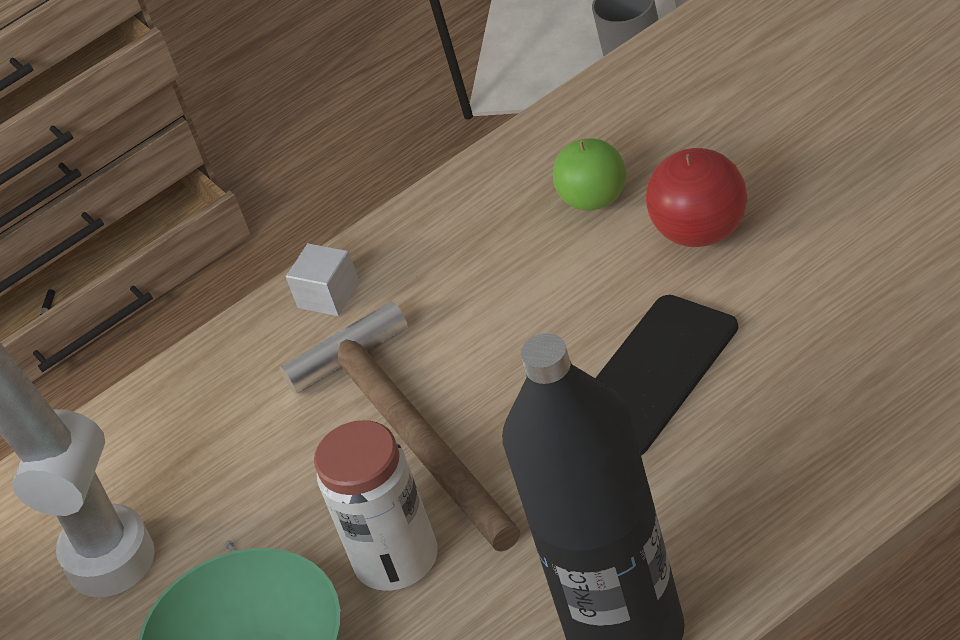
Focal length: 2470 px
> Camera distance of the hammer at (401, 414)? In centimetres, please.
199
> Depth to the spot at (81, 93), please. In centimetres, please.
302
> i need the depth for the bottle at (589, 502)
In centimetres, please.
165
